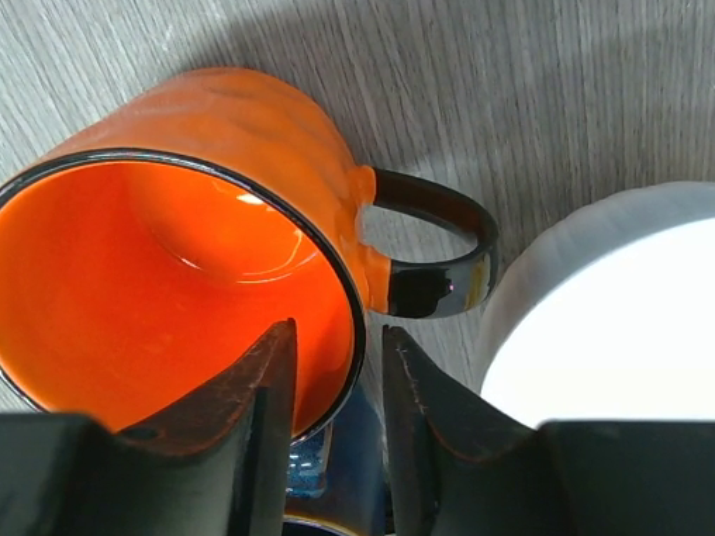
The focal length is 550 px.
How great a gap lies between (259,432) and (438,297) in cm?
5.5

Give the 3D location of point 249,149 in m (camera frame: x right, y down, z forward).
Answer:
(-0.023, -0.025, 0.118)

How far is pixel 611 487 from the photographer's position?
3.2 cm

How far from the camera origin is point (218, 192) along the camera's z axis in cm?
18.5

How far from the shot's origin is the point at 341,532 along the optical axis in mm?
166

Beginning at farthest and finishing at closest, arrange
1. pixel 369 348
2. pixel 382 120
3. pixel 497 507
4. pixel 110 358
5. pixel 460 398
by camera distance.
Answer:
1. pixel 369 348
2. pixel 382 120
3. pixel 110 358
4. pixel 460 398
5. pixel 497 507

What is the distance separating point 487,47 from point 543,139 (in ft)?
0.12

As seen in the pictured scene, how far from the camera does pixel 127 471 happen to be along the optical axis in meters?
0.04

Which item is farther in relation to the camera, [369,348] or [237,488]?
[369,348]

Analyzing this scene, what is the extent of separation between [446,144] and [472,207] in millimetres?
51

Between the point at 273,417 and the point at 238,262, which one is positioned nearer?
the point at 273,417

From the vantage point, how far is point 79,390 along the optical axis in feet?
0.47

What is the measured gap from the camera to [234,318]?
0.18m

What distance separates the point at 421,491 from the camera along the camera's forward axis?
0.07 m

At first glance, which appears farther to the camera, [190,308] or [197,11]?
[190,308]

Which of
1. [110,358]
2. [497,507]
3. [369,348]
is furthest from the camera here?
[369,348]

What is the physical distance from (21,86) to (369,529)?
0.18 meters

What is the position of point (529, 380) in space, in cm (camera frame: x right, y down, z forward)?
(4.8, 3.1, 15.4)

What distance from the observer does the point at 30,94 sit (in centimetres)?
17.7

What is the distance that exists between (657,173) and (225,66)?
14.7 cm

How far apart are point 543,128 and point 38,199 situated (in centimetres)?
14.8

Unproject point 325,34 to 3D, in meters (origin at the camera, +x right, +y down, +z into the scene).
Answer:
(-0.010, -0.071, 0.166)

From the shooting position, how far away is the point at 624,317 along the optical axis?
0.14 m
